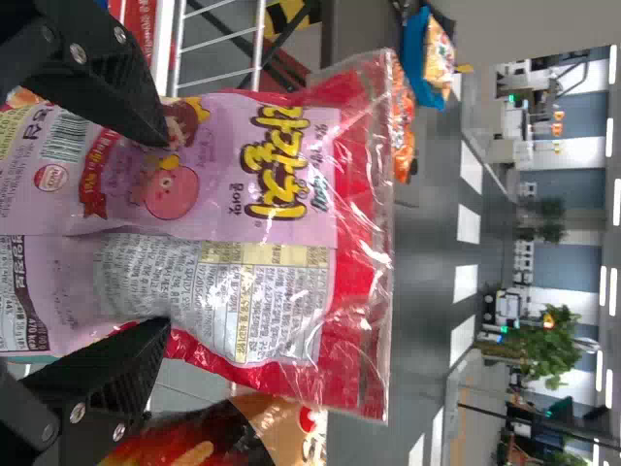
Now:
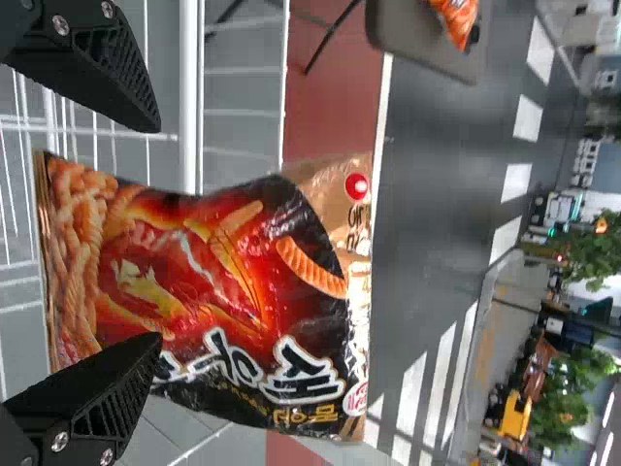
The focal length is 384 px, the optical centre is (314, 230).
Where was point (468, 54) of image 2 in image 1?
[409, 184]
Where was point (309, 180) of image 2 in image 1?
[256, 417]
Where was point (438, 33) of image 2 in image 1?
hidden
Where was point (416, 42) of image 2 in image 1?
hidden
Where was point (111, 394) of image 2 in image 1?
on the gripper
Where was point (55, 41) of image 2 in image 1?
on the gripper
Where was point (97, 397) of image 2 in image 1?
on the gripper
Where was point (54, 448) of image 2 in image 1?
on the gripper
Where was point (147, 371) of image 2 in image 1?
on the gripper
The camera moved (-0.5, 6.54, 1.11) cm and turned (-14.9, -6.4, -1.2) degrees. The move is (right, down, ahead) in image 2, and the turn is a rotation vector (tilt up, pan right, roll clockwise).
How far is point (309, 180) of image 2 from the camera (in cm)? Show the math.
Same point in image 1: (256, 417)
Lens distortion: small
Without the rotation = (256, 417) rotated by (14.9, 6.4, 1.2) degrees = (300, 303)
Shift in y = 303 - 180 = 123 px
Pixels from centre = 303 - 230 = 73 px
Depth = (focal length * move down - pixels from centre * move ahead) / shift = (384 * 6.54 - 73 * 1.11) / 123 = (2511.36 - 81.03) / 123 = 2430.33 / 123 = 19.8 cm
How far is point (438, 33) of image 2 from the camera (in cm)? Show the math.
Same point in image 1: hidden, so can't triangulate
Depth ~ 98.1 cm
